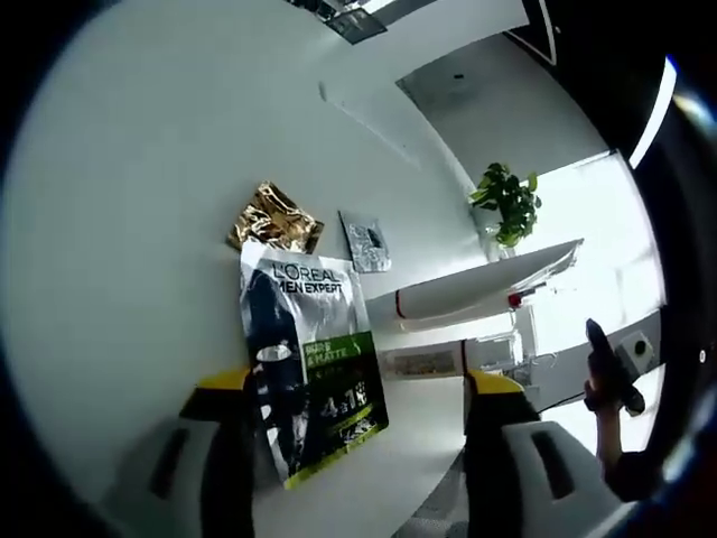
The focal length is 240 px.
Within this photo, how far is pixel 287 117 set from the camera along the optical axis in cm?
20.6

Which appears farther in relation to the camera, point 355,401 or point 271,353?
point 355,401

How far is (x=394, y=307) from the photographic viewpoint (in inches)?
7.76

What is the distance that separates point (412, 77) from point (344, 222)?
3791 mm

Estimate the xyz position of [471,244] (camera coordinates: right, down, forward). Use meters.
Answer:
(0.344, -0.076, 0.694)

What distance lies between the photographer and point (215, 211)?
0.424ft

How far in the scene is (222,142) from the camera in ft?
0.463

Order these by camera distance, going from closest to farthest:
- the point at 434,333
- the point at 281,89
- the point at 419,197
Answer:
the point at 281,89, the point at 434,333, the point at 419,197

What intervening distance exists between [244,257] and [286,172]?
0.093 m

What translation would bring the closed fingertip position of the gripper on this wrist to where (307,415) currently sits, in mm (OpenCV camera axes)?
(-34, 46, 6)

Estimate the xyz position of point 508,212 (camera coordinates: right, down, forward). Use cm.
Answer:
(59.3, -23.0, 81.3)

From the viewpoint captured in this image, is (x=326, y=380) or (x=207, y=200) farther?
(x=326, y=380)

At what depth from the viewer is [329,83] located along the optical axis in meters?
0.306

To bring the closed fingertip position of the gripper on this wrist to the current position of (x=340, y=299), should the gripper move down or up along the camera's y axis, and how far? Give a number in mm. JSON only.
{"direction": "up", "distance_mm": 25}

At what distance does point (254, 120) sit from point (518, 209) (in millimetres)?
964

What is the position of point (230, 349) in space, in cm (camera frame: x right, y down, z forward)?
(-7.6, 4.6, 11.5)

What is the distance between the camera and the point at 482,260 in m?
0.792

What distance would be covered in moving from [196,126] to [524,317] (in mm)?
2558

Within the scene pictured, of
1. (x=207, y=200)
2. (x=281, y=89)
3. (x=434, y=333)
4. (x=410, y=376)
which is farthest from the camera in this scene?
(x=434, y=333)

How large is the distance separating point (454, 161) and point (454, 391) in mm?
1202

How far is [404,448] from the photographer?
196 mm

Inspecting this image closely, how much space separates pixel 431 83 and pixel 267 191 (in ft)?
11.795

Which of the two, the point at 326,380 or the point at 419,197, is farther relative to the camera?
the point at 419,197

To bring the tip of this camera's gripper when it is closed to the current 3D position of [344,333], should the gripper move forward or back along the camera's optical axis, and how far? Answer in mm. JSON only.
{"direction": "forward", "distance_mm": 57}

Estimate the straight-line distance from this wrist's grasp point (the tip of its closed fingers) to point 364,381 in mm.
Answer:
69

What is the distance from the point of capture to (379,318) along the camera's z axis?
214mm

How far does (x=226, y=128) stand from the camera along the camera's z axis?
5.73 inches
